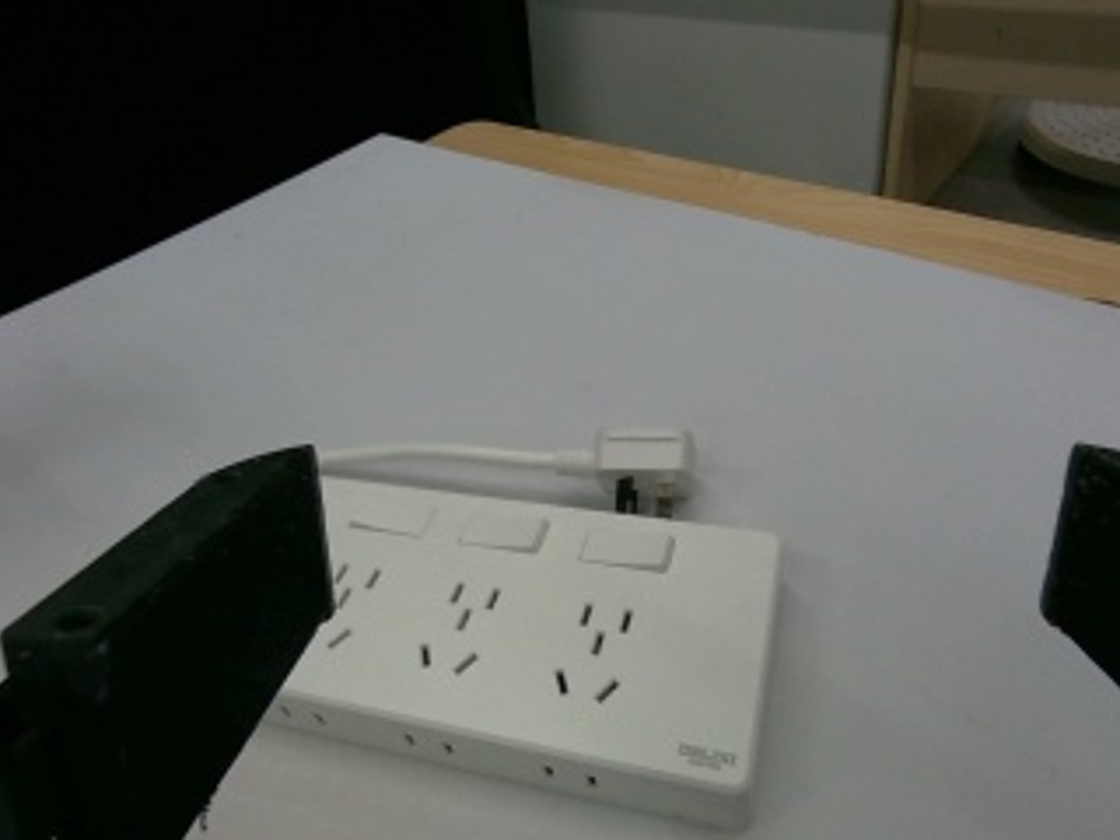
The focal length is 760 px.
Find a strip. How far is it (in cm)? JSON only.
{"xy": [523, 659], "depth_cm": 22.2}
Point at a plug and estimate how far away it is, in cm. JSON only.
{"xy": [645, 460], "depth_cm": 26.9}
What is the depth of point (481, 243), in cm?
47.8
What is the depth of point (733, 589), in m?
0.232
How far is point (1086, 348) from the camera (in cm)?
33.4
